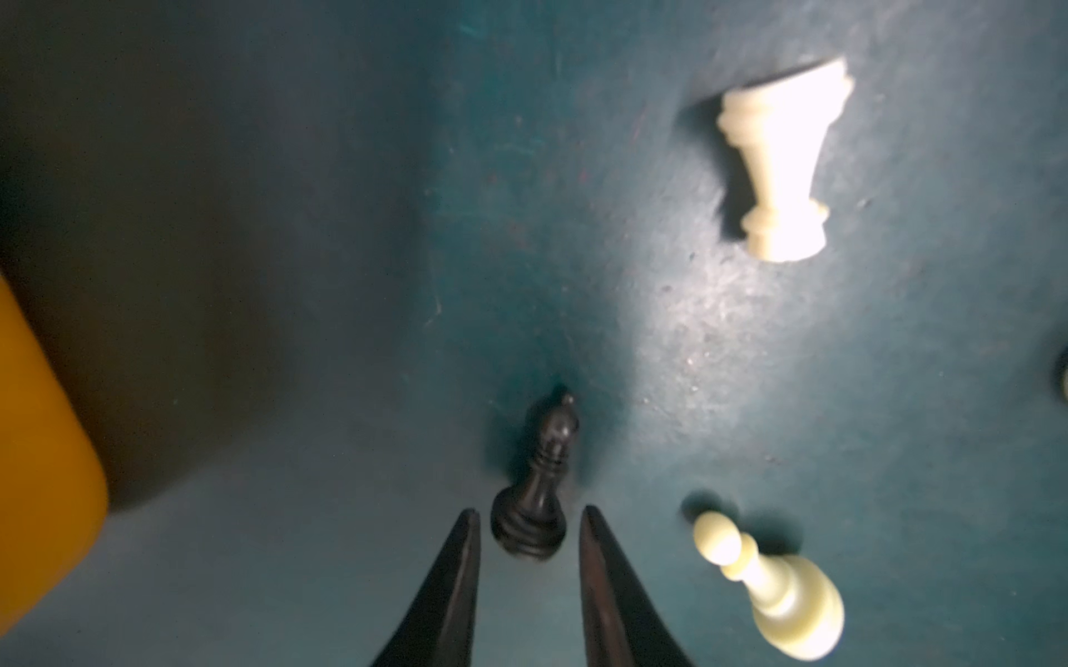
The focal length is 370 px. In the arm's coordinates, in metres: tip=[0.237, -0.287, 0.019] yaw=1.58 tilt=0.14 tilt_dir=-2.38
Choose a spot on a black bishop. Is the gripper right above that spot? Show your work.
Black bishop: pixel (549, 446)
Going straight down, the gripper lands at: (529, 535)
Error right in the image ≈ 0.004 m
Error up in the image ≈ 0.024 m
Image right, in the arm's axes = (cos(yaw), sin(yaw)) = (cos(1.58), sin(1.58)) = (-0.009, 1.000)
Image up, in the arm's axes = (-sin(yaw), cos(yaw)) = (-1.000, -0.009)
Move = error right × image right + error up × image up = 0.004 × (-0.009, 1.000) + 0.024 × (-1.000, -0.009) = (-0.024, 0.004) m
Target = tip + move = (0.237, -0.287) + (-0.024, 0.004) = (0.213, -0.283) m
Length of the move = √((-0.024)² + 0.004²) = 0.024 m
Lined up (within 0.02 m)? 0.024 ≥ 0.02, so no
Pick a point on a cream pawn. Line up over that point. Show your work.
Cream pawn: pixel (769, 590)
Going straight down, the gripper lands at: (529, 535)
Error right in the image ≈ 0.059 m
Error up in the image ≈ -0.009 m
Image right, in the arm's axes = (cos(yaw), sin(yaw)) = (cos(1.58), sin(1.58)) = (-0.009, 1.000)
Image up, in the arm's axes = (-sin(yaw), cos(yaw)) = (-1.000, -0.009)
Move = error right × image right + error up × image up = 0.059 × (-0.009, 1.000) + (-0.009) × (-1.000, -0.009) = (0.008, 0.059) m
Target = tip + move = (0.237, -0.287) + (0.008, 0.059) = (0.245, -0.228) m
Length of the move = √(0.008² + 0.059²) = 0.060 m
Lined up before the move (within 0.02 m)? 0.060 ≥ 0.02, so no
